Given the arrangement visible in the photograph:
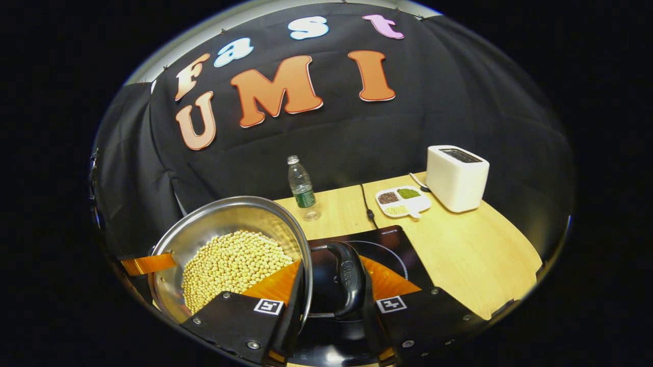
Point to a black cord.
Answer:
(371, 216)

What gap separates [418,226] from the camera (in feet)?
1.200

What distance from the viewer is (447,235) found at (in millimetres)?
299

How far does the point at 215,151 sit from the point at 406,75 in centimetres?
98.3

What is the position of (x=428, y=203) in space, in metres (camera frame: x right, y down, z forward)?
(0.306, 0.056, 0.421)

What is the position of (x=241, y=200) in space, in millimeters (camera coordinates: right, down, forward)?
(-131, 23, 225)

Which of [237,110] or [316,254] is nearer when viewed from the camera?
[316,254]

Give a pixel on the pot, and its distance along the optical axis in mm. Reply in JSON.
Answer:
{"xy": [229, 216], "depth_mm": 230}

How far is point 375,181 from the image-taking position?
0.723m

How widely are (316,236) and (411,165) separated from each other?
565 mm

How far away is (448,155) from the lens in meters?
0.359

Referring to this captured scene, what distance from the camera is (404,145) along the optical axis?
642 millimetres

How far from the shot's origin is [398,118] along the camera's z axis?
0.582 metres

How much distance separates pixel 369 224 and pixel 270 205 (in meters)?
0.310

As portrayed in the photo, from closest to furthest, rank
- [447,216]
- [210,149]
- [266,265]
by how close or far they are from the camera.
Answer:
1. [266,265]
2. [447,216]
3. [210,149]

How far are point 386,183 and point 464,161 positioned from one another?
0.368 metres

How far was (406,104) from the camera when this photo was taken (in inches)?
21.56

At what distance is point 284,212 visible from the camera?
0.185 m

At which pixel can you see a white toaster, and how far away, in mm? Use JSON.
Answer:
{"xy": [456, 177], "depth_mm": 299}

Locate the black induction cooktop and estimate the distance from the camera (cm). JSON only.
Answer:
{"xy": [393, 244], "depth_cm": 29.1}

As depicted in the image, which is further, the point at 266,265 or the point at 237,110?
the point at 237,110
